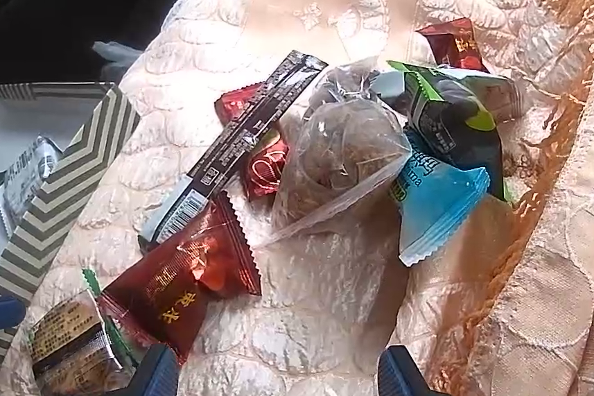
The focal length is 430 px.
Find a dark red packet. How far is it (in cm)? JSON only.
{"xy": [160, 301], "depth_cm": 17.7}
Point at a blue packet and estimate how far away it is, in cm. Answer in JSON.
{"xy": [437, 195], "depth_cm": 15.0}
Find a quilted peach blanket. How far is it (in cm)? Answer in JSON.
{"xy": [552, 320], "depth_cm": 11.2}
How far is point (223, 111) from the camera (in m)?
0.25
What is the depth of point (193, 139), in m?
0.24
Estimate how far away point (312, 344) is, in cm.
18.4
